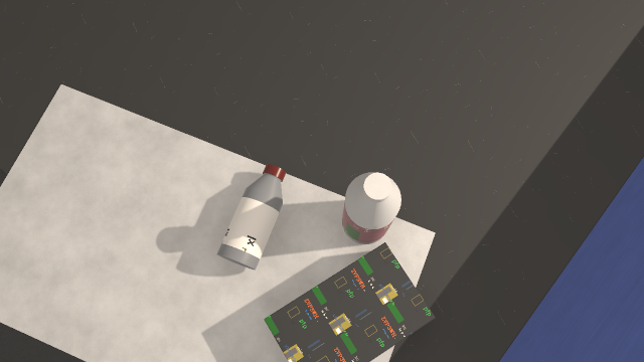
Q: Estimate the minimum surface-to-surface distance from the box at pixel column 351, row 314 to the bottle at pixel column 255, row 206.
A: 2.5 inches
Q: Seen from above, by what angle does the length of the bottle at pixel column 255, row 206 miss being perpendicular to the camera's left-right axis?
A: 22 deg
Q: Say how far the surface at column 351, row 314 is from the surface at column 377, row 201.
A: 6.5 inches
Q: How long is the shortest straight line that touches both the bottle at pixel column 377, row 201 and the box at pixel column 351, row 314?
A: 0.5 inches
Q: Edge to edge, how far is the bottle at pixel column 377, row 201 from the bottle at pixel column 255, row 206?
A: 3.3 inches
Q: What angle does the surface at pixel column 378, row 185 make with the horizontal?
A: 0 deg
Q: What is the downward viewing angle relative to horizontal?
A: 74 deg
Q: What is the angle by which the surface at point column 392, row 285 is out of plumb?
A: 90 deg
